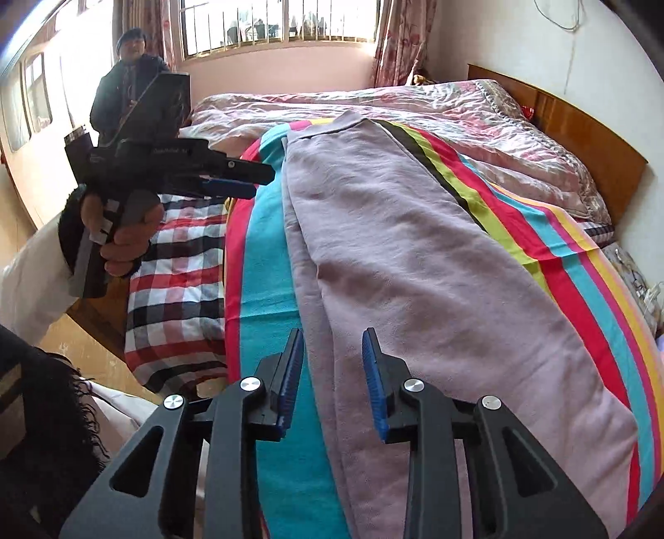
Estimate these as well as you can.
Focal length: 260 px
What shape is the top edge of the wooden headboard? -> Gently curved
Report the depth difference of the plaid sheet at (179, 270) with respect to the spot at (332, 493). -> 36 cm.
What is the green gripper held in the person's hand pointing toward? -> The gripper in the person's hand is black, not green, and it points toward the bed.
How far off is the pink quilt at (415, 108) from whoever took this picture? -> 117 cm.
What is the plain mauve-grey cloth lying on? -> A striped, multicolored cloth on the bed
